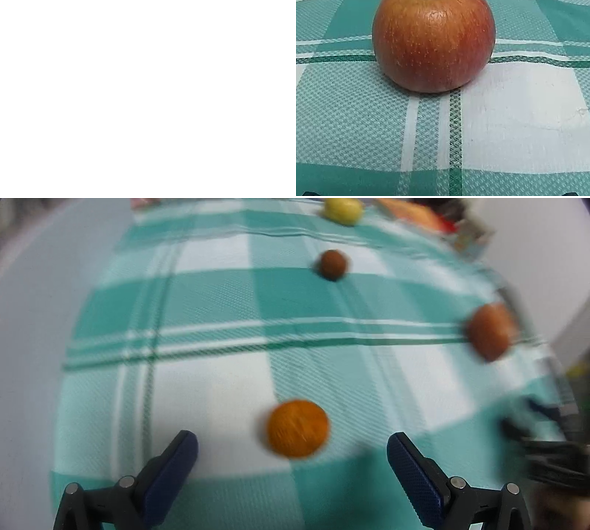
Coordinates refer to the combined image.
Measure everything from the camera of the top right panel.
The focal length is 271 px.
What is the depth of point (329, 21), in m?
0.204
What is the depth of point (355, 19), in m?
0.202
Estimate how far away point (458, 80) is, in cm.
13.6
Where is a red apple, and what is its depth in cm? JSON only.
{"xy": [434, 31], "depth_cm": 11.7}
